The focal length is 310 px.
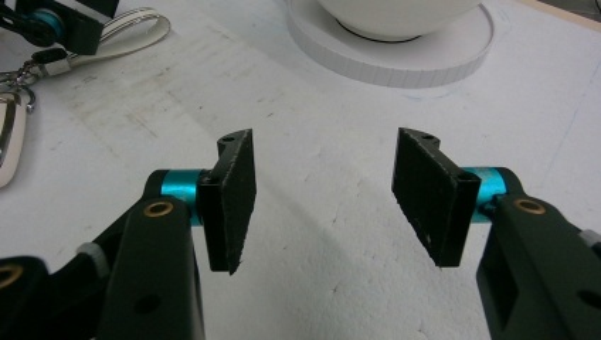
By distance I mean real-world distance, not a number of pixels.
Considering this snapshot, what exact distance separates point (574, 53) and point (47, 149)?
0.381 metres

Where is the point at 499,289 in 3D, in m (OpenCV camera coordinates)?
(0.045, 0.027, 0.069)

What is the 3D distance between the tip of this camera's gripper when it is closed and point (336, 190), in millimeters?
51

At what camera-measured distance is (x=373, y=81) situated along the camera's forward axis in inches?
8.38

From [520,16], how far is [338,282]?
305 mm

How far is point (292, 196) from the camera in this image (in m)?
0.159

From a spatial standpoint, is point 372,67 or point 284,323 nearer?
point 284,323

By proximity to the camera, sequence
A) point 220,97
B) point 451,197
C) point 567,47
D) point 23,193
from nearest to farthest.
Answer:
point 451,197 < point 23,193 < point 220,97 < point 567,47

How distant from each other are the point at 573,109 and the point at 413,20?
12.8 centimetres

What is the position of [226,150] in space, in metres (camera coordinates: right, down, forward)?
(-0.023, -0.006, 0.097)

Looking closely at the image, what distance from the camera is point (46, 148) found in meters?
0.171

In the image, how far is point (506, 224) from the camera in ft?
0.224

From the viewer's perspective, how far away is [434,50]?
221 millimetres

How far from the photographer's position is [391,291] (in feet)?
0.436

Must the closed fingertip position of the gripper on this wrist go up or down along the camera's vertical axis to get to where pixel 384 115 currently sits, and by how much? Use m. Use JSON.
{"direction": "up", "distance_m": 0.041}

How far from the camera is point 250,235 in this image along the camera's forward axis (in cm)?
14.5

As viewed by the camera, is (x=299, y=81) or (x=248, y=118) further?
(x=299, y=81)

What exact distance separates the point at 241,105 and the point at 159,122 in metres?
0.050

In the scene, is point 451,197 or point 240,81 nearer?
point 451,197

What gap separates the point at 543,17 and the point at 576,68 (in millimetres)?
77

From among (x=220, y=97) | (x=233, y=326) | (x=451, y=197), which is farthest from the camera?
(x=220, y=97)

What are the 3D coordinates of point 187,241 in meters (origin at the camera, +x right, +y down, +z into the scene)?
(-0.023, 0.015, 0.063)

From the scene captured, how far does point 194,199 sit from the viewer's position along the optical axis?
0.082 meters

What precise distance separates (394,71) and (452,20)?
0.151 feet

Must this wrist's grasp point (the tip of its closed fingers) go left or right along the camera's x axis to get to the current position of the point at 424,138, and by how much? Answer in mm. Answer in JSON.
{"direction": "right", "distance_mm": 33}

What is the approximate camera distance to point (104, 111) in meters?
0.189

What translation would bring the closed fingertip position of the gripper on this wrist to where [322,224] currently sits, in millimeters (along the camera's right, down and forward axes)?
(2, 20, 38)
